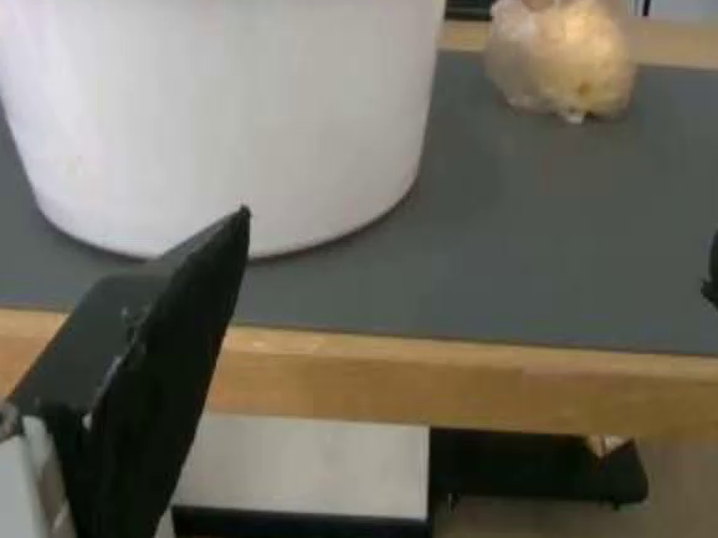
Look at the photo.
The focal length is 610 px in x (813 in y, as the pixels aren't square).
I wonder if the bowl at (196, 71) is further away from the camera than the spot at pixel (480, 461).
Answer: no
